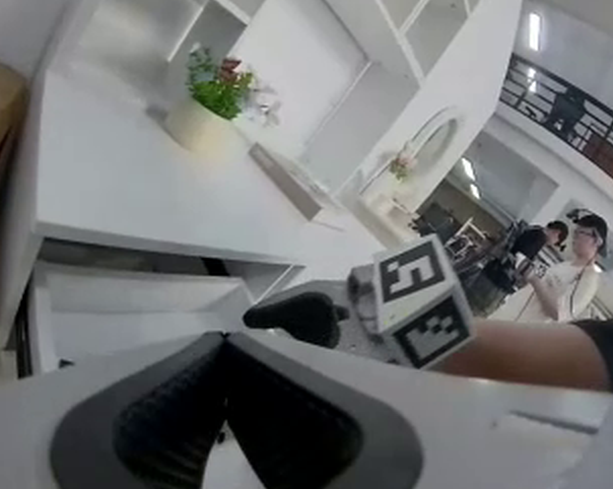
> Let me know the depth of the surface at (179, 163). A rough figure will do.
Roughly 42 cm from the viewpoint.
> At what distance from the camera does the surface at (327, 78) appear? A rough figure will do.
It's 106 cm away.
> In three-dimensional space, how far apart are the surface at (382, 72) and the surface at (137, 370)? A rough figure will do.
They're about 129 cm apart.
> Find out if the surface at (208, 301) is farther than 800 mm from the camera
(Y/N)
N.
